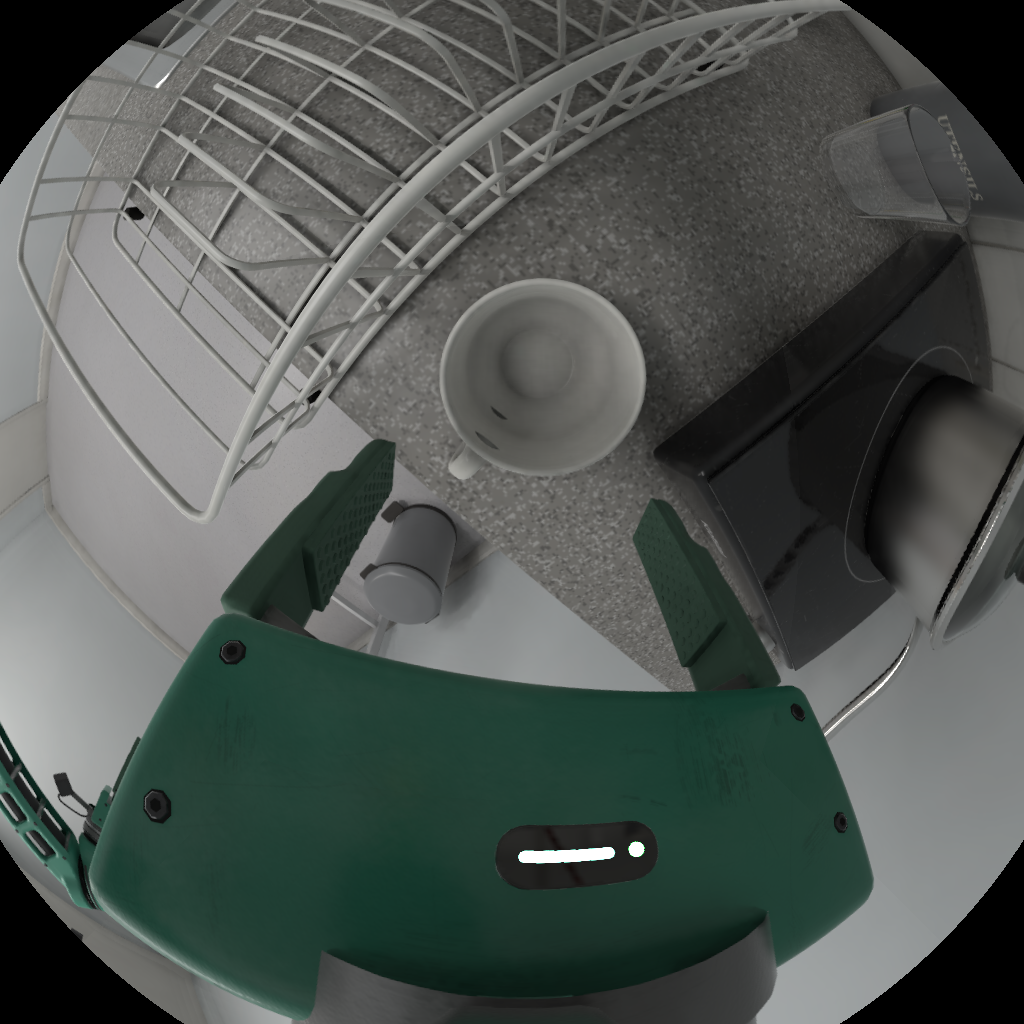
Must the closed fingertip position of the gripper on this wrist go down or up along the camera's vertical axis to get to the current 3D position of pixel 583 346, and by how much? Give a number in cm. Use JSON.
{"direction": "up", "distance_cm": 8.1}

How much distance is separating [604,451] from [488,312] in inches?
3.26

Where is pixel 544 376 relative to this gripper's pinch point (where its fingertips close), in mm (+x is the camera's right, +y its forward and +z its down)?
(14, 50, -69)

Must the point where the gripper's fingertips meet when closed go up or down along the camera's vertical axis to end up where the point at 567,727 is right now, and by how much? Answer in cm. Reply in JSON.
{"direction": "down", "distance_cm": 3.6}

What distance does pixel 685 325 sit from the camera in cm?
18.2

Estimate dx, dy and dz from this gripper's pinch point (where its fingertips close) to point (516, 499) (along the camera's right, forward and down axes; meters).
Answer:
(-0.001, 0.099, -0.001)

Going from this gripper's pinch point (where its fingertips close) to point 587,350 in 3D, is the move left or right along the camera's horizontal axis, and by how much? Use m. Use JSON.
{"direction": "right", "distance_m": 0.036}

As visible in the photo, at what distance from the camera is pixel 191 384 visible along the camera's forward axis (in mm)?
1022

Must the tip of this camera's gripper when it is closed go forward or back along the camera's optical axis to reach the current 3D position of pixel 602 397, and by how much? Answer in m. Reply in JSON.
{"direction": "forward", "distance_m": 0.035}

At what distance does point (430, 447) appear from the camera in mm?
226

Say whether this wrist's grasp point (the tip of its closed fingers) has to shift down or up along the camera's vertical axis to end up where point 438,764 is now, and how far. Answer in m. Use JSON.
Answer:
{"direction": "down", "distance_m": 0.036}

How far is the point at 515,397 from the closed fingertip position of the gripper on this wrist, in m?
0.079

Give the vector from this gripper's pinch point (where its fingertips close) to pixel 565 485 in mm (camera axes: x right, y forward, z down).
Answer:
(31, 93, -10)

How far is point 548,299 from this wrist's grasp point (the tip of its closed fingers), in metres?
0.096

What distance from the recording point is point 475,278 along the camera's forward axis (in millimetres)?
173

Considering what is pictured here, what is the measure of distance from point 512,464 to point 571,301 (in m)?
0.082

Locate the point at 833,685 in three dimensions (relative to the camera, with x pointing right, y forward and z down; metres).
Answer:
(0.408, 0.300, 0.220)

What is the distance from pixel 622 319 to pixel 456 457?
10.6 centimetres

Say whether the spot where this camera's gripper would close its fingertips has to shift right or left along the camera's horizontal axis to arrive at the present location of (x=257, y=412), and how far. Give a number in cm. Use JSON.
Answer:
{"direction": "left", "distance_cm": 9.4}

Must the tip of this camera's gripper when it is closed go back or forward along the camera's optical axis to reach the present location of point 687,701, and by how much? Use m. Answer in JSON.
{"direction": "back", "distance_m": 0.098}
